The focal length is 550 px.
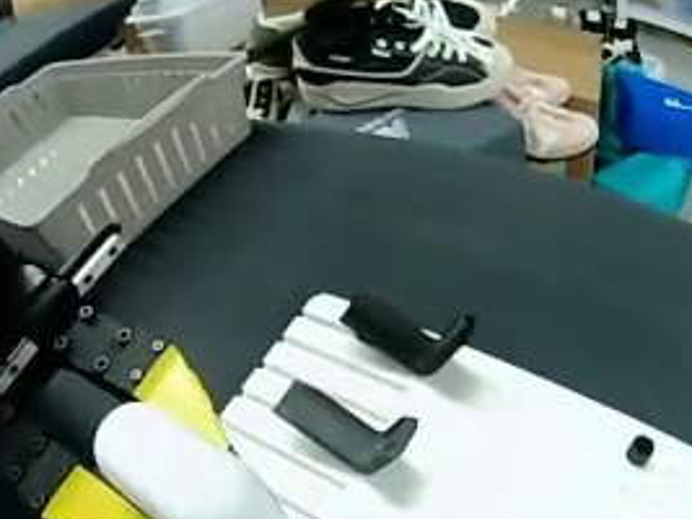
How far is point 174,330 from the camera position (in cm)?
33.3

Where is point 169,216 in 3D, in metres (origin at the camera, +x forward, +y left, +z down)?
(0.429, 0.140, -0.038)

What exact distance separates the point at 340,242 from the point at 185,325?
0.117 meters

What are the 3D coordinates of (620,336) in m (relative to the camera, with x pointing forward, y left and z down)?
(0.287, -0.160, 0.034)

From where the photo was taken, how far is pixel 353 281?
1.122 feet

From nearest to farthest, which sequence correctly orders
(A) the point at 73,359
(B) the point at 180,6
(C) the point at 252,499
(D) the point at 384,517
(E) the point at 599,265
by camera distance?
(C) the point at 252,499
(A) the point at 73,359
(D) the point at 384,517
(E) the point at 599,265
(B) the point at 180,6

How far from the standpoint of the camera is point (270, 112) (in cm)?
86.2

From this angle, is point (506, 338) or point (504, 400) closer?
point (504, 400)

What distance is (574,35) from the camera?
1188 mm

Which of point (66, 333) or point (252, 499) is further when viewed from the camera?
point (66, 333)

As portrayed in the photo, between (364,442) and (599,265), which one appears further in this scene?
(599,265)

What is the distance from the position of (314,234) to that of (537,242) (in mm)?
151

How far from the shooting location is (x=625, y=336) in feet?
0.939

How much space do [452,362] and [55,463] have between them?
0.666 ft

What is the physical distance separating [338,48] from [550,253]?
47.8cm

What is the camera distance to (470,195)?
391 millimetres

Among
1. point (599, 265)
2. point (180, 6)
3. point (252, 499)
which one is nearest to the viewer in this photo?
point (252, 499)

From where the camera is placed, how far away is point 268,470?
0.246m

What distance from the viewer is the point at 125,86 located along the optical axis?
0.555 m

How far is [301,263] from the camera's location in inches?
14.23

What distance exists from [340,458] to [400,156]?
0.272 m

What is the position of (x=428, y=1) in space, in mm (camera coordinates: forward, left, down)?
(753, -137, -390)

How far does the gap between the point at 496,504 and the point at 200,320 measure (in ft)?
0.691
